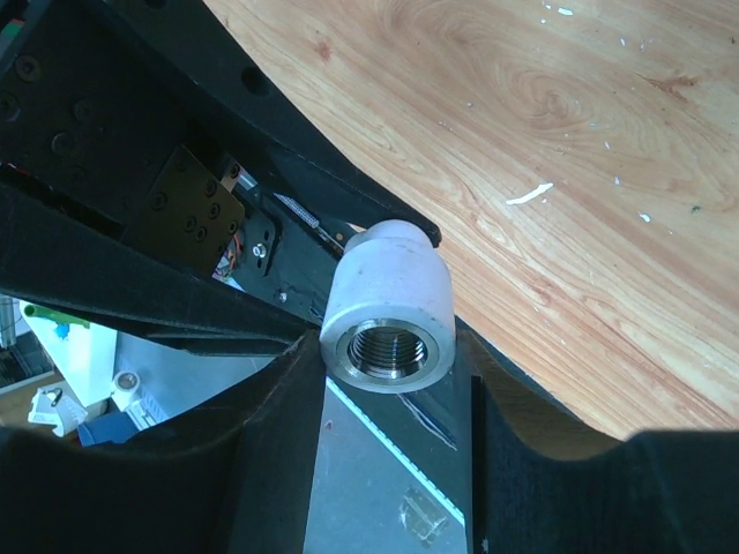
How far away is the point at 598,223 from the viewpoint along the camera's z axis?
0.945 ft

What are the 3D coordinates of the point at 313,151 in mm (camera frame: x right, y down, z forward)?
(-17, -39, 157)

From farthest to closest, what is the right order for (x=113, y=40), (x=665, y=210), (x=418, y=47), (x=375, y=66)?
(x=375, y=66)
(x=418, y=47)
(x=665, y=210)
(x=113, y=40)

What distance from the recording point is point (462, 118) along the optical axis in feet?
1.090

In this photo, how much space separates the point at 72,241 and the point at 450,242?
0.277 m

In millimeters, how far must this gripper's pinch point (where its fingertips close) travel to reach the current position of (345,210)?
53

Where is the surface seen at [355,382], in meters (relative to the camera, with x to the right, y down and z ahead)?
(-0.003, 0.021, 0.100)

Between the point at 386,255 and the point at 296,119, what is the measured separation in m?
0.052

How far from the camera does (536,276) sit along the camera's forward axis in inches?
12.79

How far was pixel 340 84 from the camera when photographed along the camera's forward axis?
1.305 feet

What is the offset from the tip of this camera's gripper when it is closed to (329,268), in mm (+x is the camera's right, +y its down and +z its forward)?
(-42, -27, 313)

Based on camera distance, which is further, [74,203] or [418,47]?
[418,47]

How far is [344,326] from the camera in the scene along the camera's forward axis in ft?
0.435

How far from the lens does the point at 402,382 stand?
133 millimetres

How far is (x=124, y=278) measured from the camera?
0.130 metres

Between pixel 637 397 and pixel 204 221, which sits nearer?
pixel 204 221

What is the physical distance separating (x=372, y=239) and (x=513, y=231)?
0.656 ft

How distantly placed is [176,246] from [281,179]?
4.2cm

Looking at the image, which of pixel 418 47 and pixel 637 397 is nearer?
pixel 637 397

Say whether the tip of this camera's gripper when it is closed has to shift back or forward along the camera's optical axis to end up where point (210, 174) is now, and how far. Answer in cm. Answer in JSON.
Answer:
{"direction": "forward", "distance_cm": 2.9}

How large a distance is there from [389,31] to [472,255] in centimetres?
17.1

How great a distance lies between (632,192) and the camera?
0.271m

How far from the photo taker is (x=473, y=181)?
0.339 m

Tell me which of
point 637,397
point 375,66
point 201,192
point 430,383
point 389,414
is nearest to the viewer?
point 430,383

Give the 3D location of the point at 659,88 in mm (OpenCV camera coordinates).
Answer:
(154, -100, 249)

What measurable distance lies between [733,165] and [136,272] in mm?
271

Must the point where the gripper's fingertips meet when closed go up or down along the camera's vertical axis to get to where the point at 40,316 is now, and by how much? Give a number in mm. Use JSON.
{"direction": "down", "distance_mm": 52}
